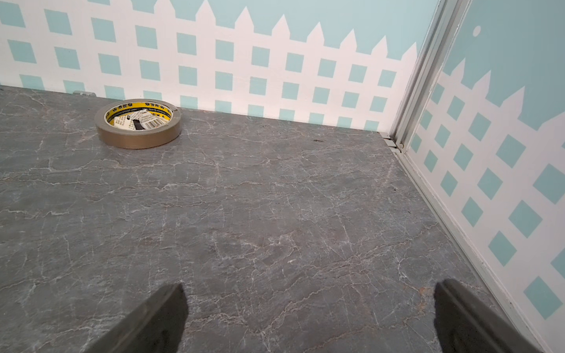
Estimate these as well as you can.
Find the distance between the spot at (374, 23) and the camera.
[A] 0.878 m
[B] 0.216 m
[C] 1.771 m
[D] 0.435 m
[D] 0.435 m
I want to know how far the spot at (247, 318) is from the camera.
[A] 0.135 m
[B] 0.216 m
[B] 0.216 m
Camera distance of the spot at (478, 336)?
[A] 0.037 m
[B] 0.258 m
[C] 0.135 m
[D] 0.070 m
[D] 0.070 m
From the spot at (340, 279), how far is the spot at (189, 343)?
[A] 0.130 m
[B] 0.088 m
[A] 0.130 m
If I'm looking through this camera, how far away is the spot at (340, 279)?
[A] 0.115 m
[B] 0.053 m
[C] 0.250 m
[C] 0.250 m
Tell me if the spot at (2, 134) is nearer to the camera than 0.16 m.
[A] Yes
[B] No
[B] No
